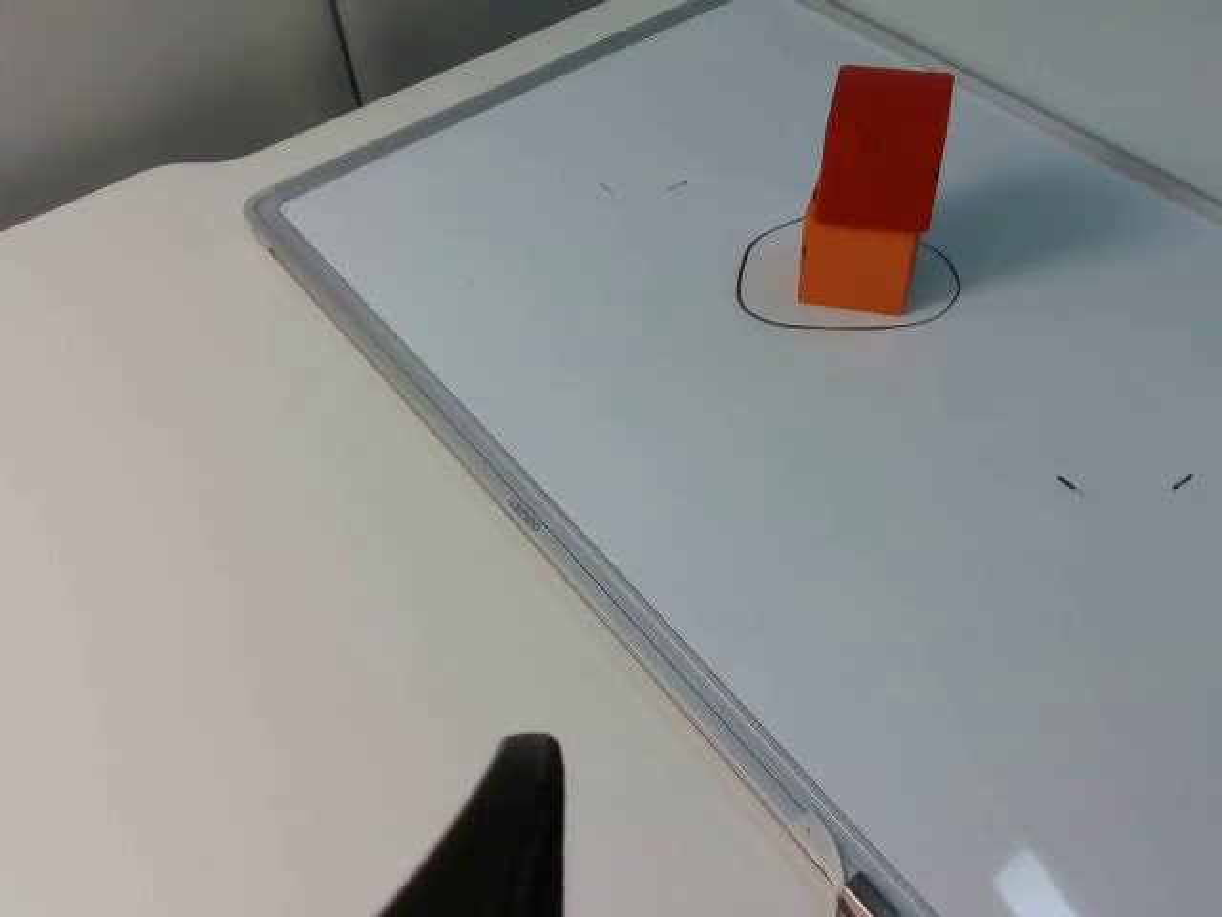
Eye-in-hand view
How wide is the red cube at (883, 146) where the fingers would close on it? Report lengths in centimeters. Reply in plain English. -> The breadth of the red cube at (883, 146) is about 4.9 centimetres.
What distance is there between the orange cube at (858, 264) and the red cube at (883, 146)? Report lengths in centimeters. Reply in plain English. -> The real-world distance between the orange cube at (858, 264) and the red cube at (883, 146) is approximately 5.9 centimetres.
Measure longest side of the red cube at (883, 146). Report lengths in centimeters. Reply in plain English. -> Measured end to end, the red cube at (883, 146) is approximately 6.9 centimetres.
